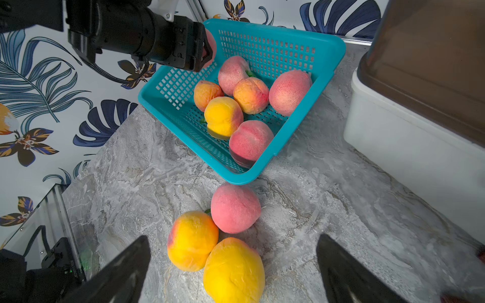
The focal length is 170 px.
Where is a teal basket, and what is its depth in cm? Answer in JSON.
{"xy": [276, 49], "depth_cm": 33.9}
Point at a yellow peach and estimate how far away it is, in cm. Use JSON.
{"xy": [194, 232], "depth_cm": 24.7}
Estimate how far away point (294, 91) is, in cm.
28.1
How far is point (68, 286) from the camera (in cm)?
34.9
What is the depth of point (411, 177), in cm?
21.0
